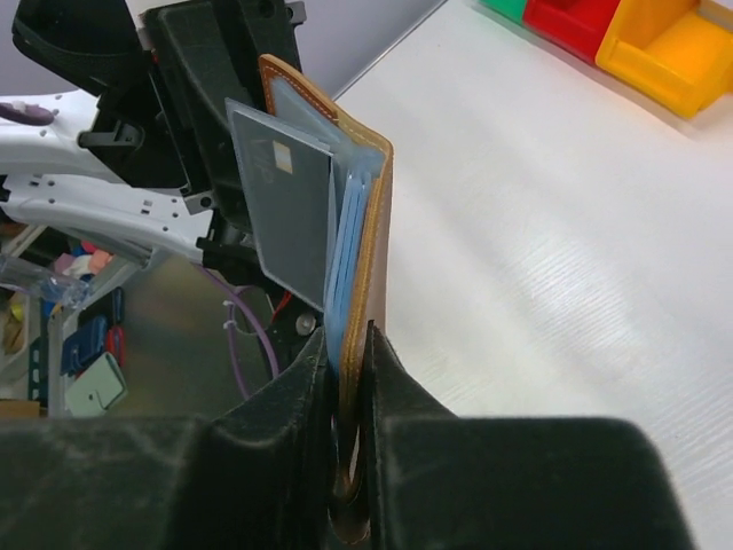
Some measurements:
Operator: Looking at this photo, is the point at column 567, row 175 or the point at column 712, row 390 farther from where the picture was taken?
Robot: point at column 567, row 175
Operator: When you look at this photo, can you tell me which of the two, the point at column 278, row 246 or the point at column 703, row 54, is positioned farther away from the camera that took it?
Robot: point at column 703, row 54
Operator: Check which of the point at column 494, row 103 and the point at column 320, row 508 is farther from the camera.
Robot: point at column 494, row 103
